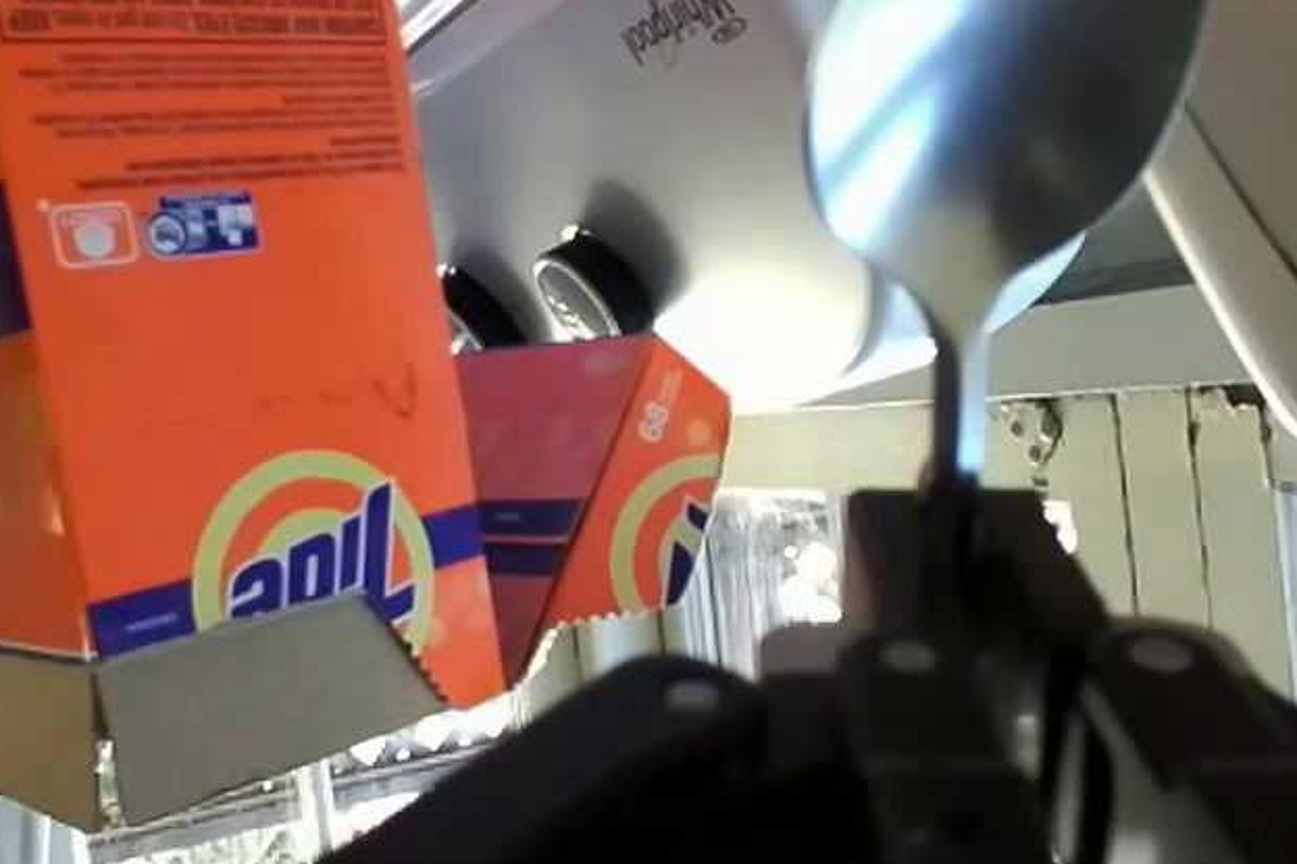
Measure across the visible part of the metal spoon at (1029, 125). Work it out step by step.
Physical size: about 3.3 cm
Opposite edges: (832, 18), (1136, 183)
Size in pixels = sqrt((1136 - 832)^2 + (183 - 18)^2) = 346 px
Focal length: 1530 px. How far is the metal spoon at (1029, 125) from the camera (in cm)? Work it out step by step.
Depth = focal length * physical size / size in pixels = 1530 * 3.3 / 346 = 14.6 cm
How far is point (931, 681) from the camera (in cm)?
12.2
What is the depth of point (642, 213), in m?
0.514
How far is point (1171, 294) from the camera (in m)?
0.656
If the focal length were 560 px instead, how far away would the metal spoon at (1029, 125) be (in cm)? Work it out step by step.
Depth = focal length * physical size / size in pixels = 560 * 3.3 / 346 = 5.3 cm
